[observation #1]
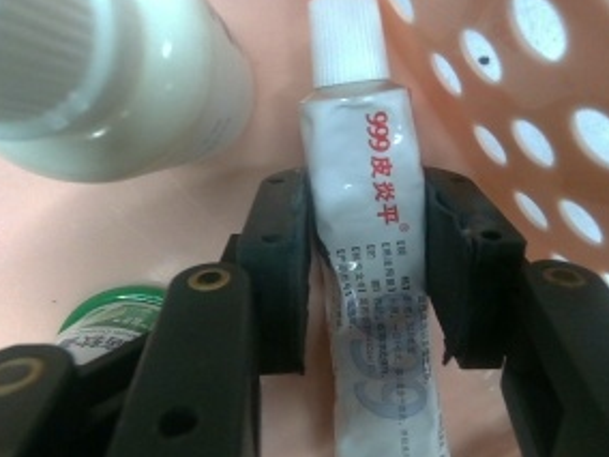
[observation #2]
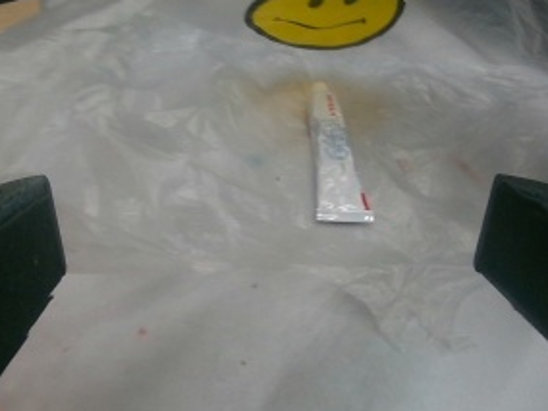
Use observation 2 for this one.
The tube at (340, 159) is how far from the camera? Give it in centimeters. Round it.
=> 28 cm
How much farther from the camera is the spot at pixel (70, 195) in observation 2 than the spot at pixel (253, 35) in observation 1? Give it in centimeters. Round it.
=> 14 cm
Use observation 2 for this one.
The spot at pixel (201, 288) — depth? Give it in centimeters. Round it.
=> 21 cm
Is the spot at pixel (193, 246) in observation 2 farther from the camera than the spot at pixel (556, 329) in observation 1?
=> yes
